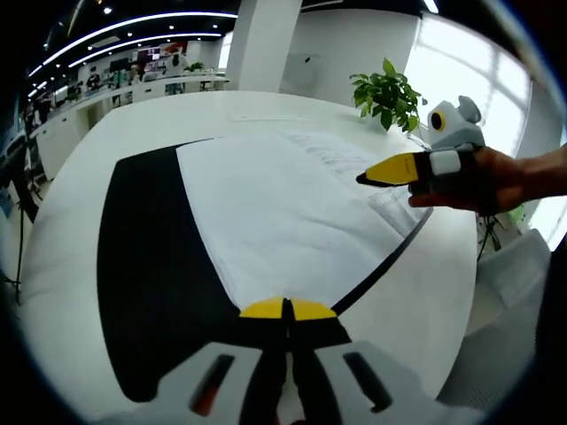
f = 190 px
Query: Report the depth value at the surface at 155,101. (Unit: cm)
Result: Close to 56.0 cm.
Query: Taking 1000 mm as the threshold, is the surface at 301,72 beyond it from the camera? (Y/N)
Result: Y.
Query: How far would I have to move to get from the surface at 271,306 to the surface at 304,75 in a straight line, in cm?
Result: It's about 356.7 cm.
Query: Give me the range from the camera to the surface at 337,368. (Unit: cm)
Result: Maybe 4.6 cm.
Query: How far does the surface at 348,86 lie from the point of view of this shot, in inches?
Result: Looks like 86.2 in.
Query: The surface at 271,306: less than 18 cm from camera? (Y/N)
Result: Y.
